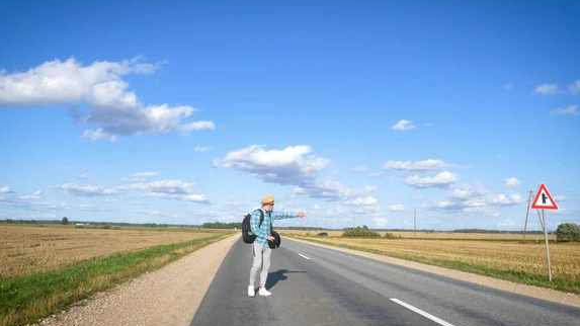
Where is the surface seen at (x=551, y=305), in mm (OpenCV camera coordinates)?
(5201, 2837, 7367)

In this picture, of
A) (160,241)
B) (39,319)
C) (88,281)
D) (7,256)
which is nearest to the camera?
(39,319)

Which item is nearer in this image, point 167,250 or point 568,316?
point 568,316

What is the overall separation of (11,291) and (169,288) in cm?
372

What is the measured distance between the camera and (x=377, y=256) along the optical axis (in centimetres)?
2212

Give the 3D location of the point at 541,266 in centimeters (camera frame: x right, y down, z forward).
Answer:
(1227, 508, 1806)

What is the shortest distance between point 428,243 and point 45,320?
184ft

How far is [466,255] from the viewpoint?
2760 cm

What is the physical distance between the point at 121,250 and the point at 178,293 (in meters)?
22.4

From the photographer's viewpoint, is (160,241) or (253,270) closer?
(253,270)

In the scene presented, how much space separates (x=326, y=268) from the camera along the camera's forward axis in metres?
13.7

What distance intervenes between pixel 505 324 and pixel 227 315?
439 cm

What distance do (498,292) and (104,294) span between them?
9558mm

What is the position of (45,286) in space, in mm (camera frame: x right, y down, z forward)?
(-6519, 3277, 9699)

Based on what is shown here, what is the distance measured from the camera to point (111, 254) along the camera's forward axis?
77.2ft

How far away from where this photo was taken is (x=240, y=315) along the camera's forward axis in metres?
6.24

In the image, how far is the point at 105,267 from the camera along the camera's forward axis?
47.3 feet

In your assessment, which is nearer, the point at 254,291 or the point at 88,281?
the point at 254,291

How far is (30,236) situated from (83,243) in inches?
734

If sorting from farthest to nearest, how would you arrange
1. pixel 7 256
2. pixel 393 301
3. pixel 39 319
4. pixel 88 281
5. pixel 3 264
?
pixel 7 256
pixel 3 264
pixel 88 281
pixel 393 301
pixel 39 319

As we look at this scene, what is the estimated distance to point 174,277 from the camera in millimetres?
11683

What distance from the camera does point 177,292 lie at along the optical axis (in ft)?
29.1

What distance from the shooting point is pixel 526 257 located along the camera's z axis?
27031 millimetres
